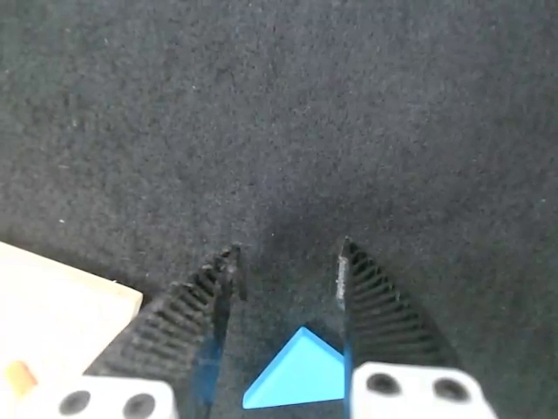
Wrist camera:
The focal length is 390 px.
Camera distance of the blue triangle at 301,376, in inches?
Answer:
Depth: 5.3 in.
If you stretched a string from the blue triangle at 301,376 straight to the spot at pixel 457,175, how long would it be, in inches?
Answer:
Around 3.4 in.
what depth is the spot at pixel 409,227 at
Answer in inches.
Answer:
5.2 in or so.
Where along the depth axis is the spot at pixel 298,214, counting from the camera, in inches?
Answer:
It's 5.2 in away.
